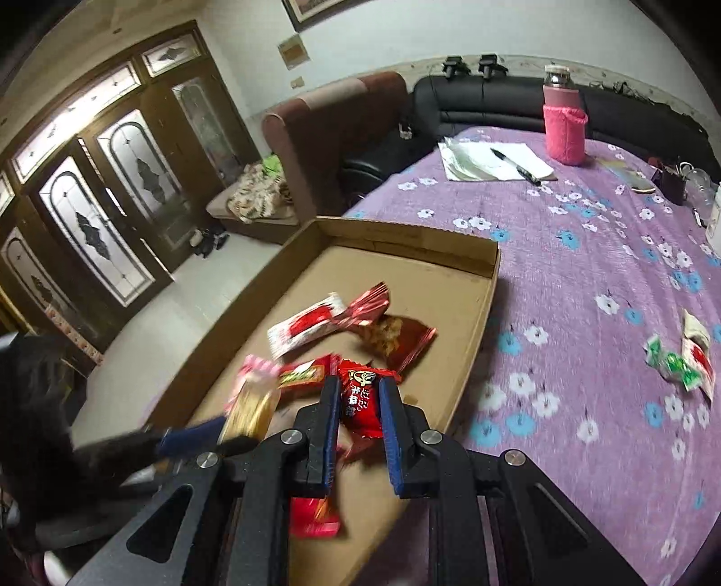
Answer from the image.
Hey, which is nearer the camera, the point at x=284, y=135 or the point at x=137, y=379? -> the point at x=284, y=135
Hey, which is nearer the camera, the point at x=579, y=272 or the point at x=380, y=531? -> the point at x=380, y=531
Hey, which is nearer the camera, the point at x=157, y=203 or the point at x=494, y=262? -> the point at x=494, y=262
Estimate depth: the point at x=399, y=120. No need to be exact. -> 1385 mm
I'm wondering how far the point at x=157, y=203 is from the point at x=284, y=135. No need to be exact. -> 2029 mm
